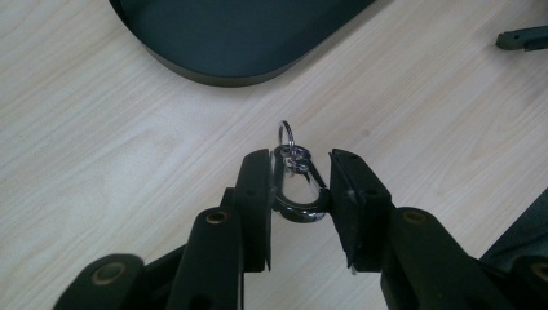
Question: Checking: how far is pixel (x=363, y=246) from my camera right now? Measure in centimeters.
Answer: 7.9 cm.

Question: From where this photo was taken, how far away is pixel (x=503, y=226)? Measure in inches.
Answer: 9.7 in.

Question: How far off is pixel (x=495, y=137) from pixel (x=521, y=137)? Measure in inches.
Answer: 1.1 in.

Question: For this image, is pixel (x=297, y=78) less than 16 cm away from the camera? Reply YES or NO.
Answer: NO.

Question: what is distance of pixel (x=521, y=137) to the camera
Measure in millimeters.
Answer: 248 mm.

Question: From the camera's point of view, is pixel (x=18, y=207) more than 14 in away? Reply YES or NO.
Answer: NO.

